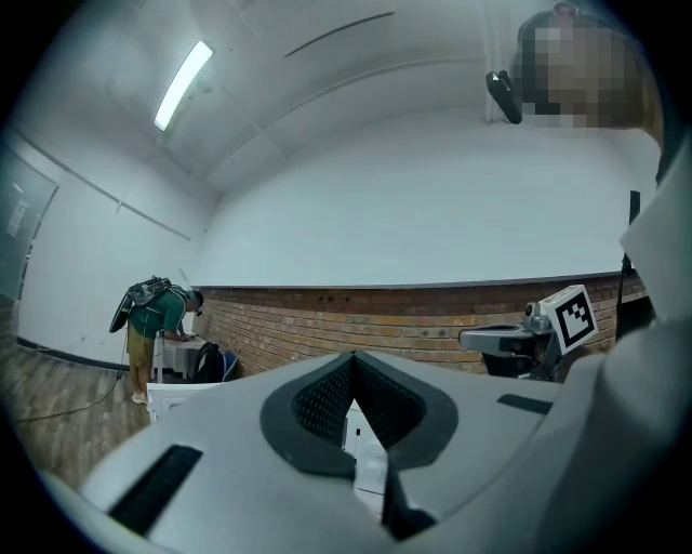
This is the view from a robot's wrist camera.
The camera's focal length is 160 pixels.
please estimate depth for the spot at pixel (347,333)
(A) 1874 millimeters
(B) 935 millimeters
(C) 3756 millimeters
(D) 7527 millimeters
(B)

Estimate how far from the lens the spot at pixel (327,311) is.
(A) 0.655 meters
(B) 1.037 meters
(B)

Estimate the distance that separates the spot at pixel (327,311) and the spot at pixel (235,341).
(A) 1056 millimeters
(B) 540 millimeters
(A)

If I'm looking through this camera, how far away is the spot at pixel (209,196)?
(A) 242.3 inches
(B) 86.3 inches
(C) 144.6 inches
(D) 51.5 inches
(B)

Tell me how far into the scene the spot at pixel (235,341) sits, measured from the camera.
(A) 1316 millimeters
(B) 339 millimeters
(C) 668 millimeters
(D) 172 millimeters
(A)

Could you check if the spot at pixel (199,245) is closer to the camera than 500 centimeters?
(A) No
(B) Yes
(B)

